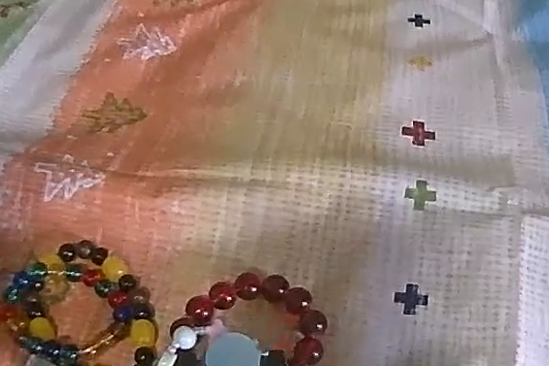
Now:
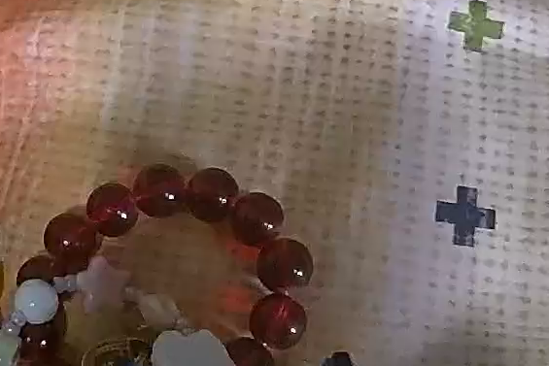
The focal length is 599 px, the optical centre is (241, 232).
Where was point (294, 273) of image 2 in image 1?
[318, 326]
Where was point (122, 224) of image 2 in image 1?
[228, 303]
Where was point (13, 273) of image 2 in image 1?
[165, 328]
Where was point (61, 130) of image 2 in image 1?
[191, 255]
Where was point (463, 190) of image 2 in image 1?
[410, 286]
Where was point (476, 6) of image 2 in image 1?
[420, 183]
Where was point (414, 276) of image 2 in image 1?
[380, 330]
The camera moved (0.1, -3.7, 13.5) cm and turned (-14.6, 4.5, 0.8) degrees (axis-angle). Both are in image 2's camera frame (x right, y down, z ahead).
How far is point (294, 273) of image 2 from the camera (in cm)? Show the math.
Same point in image 1: (318, 326)
Lens distortion: small
With the camera's turn undone = (318, 326) rotated by (14.6, -4.5, -0.8) degrees = (270, 171)
Parallax in y = 171 - 273 = -102 px
Pixels from centre = 171 - 232 = -61 px
Depth = (focal length * move down - pixels from centre * move ahead) / parallax = (599 * (-3.7) - (-61) * 13.5) / (-102) = (-2216.3 - (-823.5)) / (-102) = -1392.8 / (-102) = 13.7 cm
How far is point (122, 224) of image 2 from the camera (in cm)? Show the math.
Same point in image 1: (228, 303)
Lens distortion: small
With the camera's turn undone = (228, 303) rotated by (14.6, -4.5, -0.8) degrees = (180, 150)
Parallax in y = 150 - 224 = -74 px
Pixels from centre = 150 - 232 = -82 px
Depth = (focal length * move down - pixels from centre * move ahead) / parallax = (599 * (-3.7) - (-82) * 13.5) / (-74) = (-2216.3 - (-1107)) / (-74) = -1109.3 / (-74) = 15.0 cm
